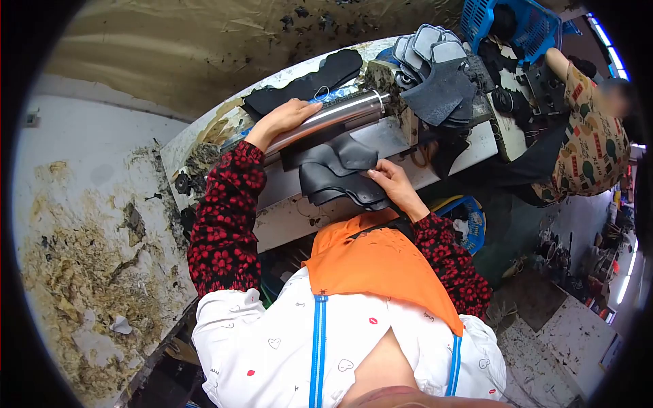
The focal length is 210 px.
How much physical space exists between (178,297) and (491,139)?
49.62 inches

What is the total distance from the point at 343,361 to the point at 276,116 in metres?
0.370

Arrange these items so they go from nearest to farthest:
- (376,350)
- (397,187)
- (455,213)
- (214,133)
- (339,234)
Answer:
1. (376,350)
2. (397,187)
3. (339,234)
4. (214,133)
5. (455,213)

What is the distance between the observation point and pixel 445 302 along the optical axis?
0.691ft

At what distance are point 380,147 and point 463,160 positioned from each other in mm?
384

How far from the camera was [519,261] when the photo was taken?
1390mm

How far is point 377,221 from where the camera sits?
497 millimetres

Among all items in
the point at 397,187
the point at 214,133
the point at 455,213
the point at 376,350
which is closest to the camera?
the point at 376,350

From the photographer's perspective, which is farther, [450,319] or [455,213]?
[455,213]

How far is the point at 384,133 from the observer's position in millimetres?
431

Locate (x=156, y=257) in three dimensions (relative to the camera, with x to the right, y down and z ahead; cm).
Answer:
(-59.3, 17.3, 50.0)

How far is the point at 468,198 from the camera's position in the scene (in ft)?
3.408

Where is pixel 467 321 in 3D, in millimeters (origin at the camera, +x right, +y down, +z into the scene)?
(201, 173, 228)

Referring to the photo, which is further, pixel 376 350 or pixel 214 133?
pixel 214 133

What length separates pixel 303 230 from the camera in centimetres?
63.6

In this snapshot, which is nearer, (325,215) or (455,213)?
(325,215)

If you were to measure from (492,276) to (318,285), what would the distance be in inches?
77.49

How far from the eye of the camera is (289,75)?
0.541m

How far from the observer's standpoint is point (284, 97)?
0.516 metres

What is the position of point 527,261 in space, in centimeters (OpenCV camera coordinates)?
(208.6, 59.7, 143.1)

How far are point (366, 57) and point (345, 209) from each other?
50.0 centimetres

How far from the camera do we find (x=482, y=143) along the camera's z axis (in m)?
0.585

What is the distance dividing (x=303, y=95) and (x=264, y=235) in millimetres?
443
